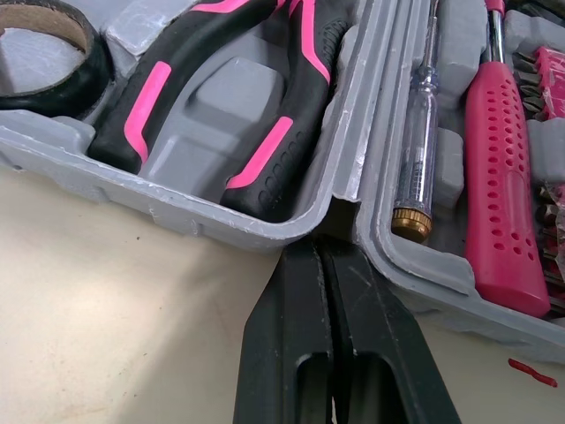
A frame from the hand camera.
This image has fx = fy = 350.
**Distance of pixel 97,330 from the lens?**
The depth is 0.083 metres.

**Less than 0.12 metres between the lens and pixel 176,179? Return a boolean.**
True

**Pixel 481,155 — depth?**
I'd say 0.113 metres.

